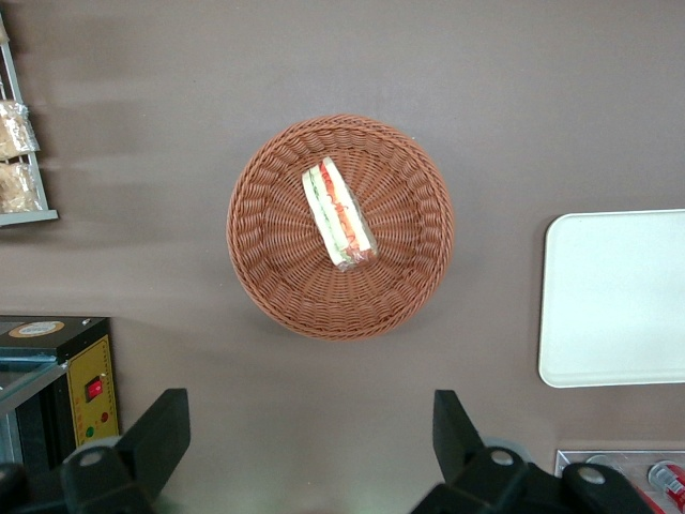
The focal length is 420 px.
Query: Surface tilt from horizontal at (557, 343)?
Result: 1°.
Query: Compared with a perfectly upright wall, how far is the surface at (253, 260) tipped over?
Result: 33°.
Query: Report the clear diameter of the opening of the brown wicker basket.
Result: 0.27 m.
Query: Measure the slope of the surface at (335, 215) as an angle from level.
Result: 43°.
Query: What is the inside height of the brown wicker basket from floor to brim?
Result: 0.04 m.
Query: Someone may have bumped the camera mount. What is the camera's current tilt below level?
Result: 79°.
